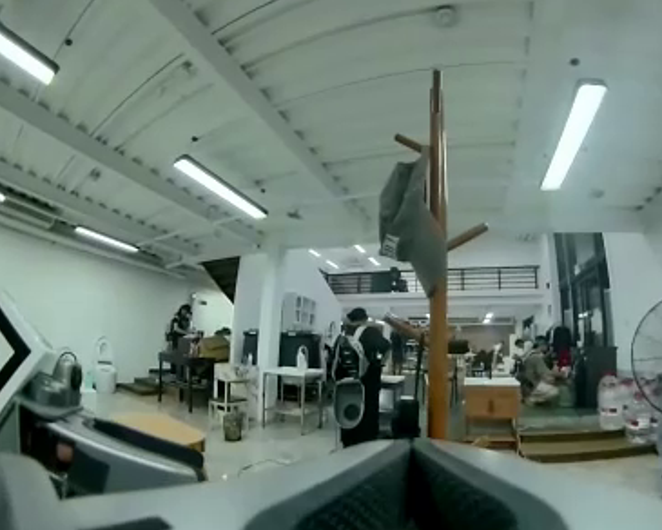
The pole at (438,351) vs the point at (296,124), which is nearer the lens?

Looks like the pole at (438,351).

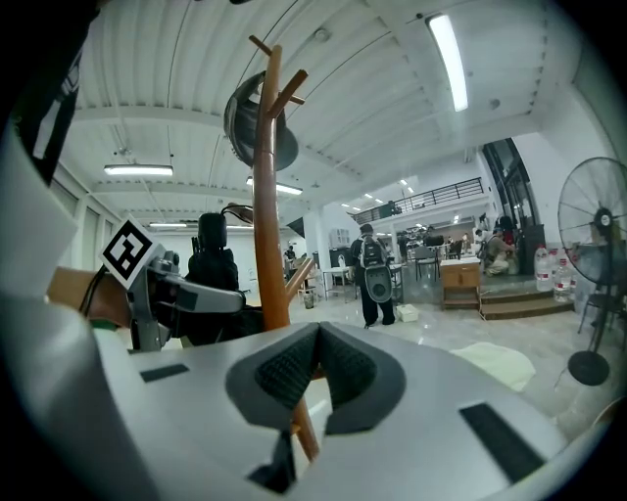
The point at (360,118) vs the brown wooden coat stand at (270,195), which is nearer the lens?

Looks like the brown wooden coat stand at (270,195).

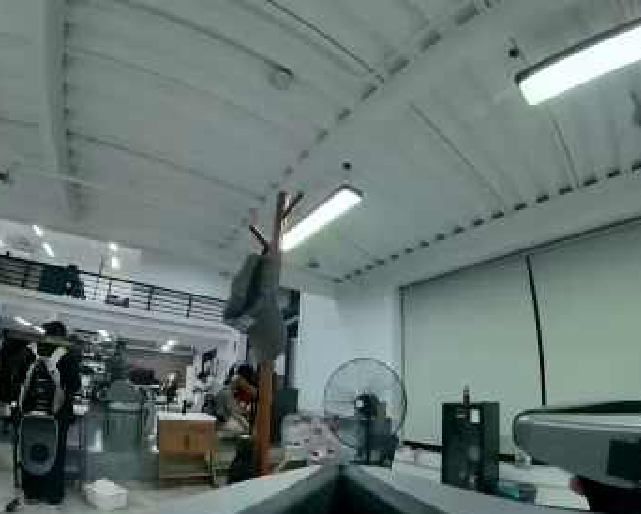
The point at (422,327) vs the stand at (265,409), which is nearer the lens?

Looks like the stand at (265,409).

